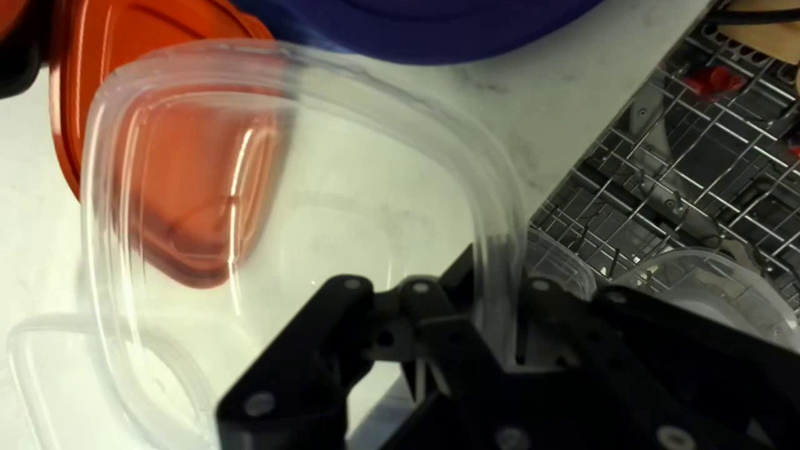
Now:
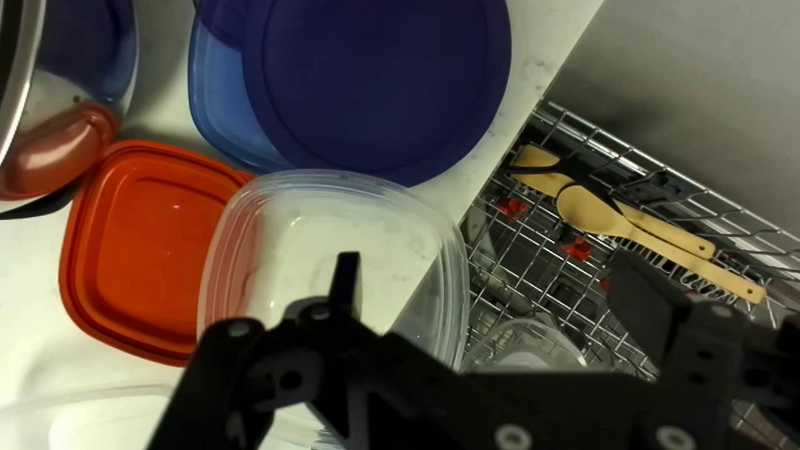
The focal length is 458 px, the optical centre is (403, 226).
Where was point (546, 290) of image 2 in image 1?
[746, 209]
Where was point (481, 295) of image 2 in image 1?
[639, 210]
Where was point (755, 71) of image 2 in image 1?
out of view
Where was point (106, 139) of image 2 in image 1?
out of view
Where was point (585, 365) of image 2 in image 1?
[794, 326]
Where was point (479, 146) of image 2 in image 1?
out of view
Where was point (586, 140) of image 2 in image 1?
out of view
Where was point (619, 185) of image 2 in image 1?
out of view
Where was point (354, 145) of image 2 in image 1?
out of view
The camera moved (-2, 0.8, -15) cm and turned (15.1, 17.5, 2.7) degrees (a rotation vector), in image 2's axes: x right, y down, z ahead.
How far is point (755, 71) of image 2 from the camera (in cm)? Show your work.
Match in image 1: out of view, so can't triangulate
Estimated depth ≈ 48.9 cm
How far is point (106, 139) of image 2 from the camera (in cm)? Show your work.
Match in image 1: out of view, so can't triangulate
Estimated depth ≈ 31.0 cm
